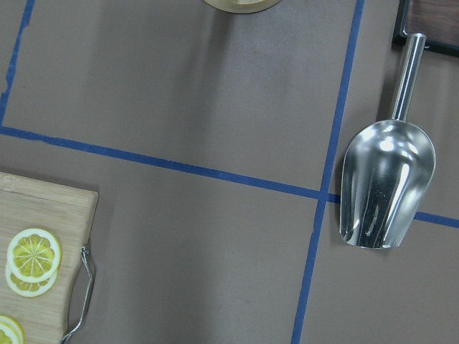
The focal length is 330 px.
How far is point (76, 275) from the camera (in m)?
0.380
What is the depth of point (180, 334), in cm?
38.3
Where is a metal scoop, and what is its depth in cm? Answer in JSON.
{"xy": [389, 159], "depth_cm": 35.4}
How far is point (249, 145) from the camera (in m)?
0.397
